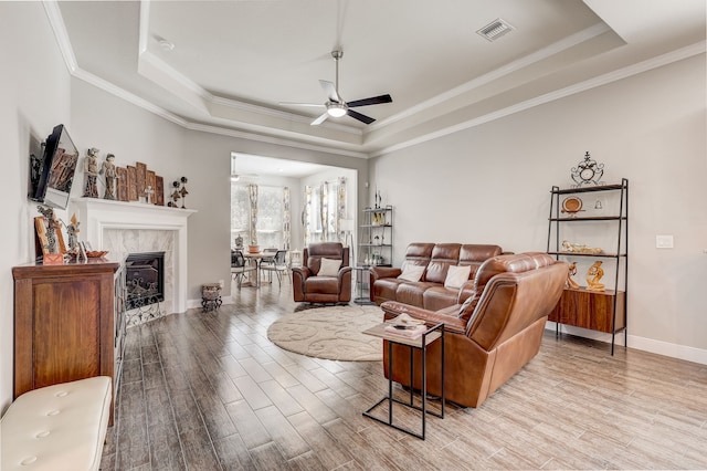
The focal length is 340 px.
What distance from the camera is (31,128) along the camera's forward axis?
231 cm

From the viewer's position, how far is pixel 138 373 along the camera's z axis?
3023 millimetres

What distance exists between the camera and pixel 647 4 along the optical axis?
8.82 feet

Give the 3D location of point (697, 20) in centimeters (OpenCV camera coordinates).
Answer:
(296, -185, 290)

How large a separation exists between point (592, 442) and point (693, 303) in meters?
2.36

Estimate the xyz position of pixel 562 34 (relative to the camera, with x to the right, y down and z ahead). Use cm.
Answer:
(219, -210, 354)

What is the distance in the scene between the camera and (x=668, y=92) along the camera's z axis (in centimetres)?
347

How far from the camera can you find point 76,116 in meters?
3.87

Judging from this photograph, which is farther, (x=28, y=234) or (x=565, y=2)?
(x=565, y=2)

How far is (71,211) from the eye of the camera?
3.84m

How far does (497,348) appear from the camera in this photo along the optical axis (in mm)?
2346

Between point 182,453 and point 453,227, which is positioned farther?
point 453,227

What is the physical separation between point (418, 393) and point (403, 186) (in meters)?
4.68

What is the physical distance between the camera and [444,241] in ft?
19.3

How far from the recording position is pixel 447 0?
9.96ft

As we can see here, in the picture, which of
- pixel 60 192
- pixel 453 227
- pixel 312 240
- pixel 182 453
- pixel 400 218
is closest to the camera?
pixel 182 453

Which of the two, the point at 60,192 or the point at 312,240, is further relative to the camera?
the point at 312,240

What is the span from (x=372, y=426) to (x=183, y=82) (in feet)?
15.7

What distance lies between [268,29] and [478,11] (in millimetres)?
2076

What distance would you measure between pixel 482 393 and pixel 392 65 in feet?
12.3

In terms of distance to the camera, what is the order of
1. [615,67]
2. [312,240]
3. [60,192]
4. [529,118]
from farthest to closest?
[312,240] > [529,118] > [615,67] > [60,192]

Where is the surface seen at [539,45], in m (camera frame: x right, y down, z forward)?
(2.06, -2.10, 3.75)

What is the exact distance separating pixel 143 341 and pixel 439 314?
3.39 metres
